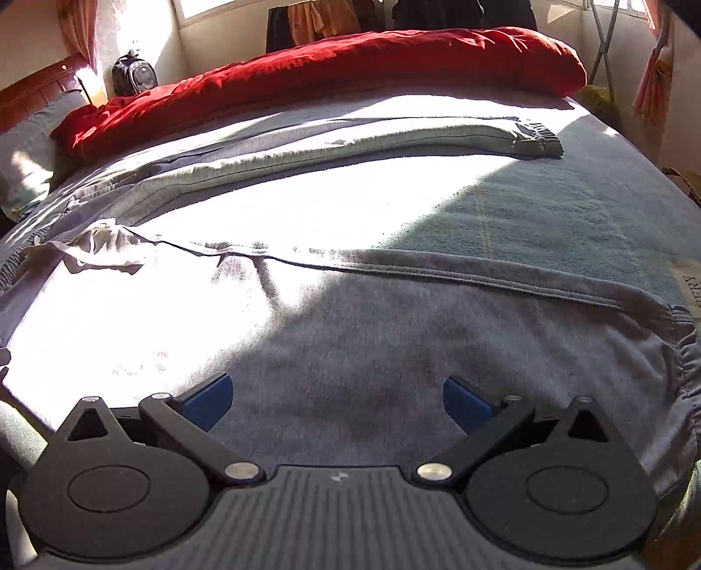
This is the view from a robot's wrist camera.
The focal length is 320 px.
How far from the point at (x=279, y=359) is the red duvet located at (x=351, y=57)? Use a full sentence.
distance from the red duvet located at (x=351, y=57) to the point at (x=279, y=359) is roughly 28.9 inches
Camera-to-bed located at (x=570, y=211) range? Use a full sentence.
The scene depth at the bed located at (x=570, y=211) is 10.0 inches.
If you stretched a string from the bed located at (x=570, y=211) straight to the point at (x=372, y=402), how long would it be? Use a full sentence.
A string stretched from the bed located at (x=570, y=211) to the point at (x=372, y=402) would measure 10.5 inches.
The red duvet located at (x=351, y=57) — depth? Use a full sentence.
The depth of the red duvet located at (x=351, y=57) is 23.8 inches.
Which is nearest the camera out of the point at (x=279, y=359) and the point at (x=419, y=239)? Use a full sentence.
Of the point at (x=279, y=359) and the point at (x=419, y=239), the shallower in depth is the point at (x=279, y=359).
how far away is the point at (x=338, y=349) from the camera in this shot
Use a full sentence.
The distance from the camera to the point at (x=338, y=349) is 7.4 inches.
